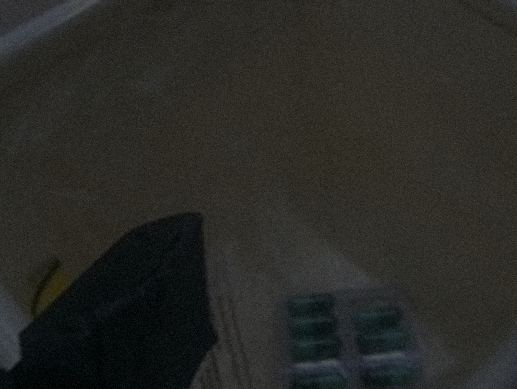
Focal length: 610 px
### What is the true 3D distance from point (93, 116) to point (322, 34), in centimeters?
8.8

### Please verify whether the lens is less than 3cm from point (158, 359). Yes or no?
No.

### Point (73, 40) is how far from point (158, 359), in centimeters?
13.0

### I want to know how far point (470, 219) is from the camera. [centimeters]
23.0

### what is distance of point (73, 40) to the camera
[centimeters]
18.6

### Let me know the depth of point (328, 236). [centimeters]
29.5

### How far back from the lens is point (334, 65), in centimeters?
23.8

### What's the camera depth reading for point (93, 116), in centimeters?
20.5

